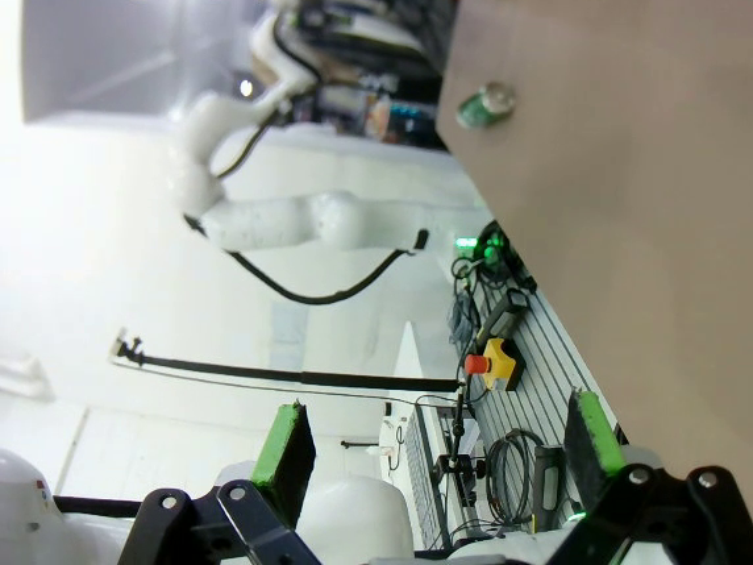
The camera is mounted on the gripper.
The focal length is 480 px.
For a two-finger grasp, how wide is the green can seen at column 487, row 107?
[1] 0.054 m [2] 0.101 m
1
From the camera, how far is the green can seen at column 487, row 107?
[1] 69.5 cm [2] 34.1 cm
1
